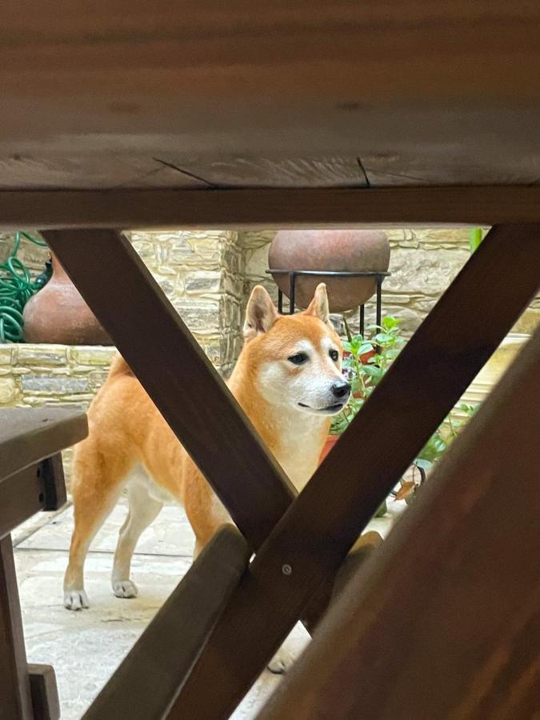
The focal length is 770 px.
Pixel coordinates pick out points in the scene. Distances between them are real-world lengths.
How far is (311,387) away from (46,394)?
2.22 metres

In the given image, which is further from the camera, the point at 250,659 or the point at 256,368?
the point at 256,368

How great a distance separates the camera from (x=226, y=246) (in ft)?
14.4

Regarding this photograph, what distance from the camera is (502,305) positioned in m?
0.74

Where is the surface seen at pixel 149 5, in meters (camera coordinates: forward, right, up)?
(0.22, -0.04, 0.10)

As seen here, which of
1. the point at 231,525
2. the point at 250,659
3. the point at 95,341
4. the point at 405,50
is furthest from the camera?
the point at 95,341

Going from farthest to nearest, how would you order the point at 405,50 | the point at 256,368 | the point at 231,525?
the point at 256,368, the point at 231,525, the point at 405,50

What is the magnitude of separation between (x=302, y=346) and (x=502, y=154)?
1.45 metres

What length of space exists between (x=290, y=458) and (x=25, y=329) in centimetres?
234

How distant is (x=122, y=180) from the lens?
539 millimetres

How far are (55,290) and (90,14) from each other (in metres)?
3.58

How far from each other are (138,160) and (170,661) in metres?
0.37

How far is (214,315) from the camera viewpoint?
420cm

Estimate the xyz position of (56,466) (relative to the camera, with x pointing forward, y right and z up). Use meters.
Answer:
(1.07, -0.30, -0.15)

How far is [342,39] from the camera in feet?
0.73

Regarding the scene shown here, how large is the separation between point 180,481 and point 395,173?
1370 mm

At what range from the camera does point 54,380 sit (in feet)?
11.8

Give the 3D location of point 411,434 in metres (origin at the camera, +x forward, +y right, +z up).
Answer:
(0.79, 0.15, -0.08)

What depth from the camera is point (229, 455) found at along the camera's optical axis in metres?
0.86

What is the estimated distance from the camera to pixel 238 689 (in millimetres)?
766

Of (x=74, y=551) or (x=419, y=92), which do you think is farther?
(x=74, y=551)

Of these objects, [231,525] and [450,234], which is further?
[450,234]

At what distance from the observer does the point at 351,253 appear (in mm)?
3266
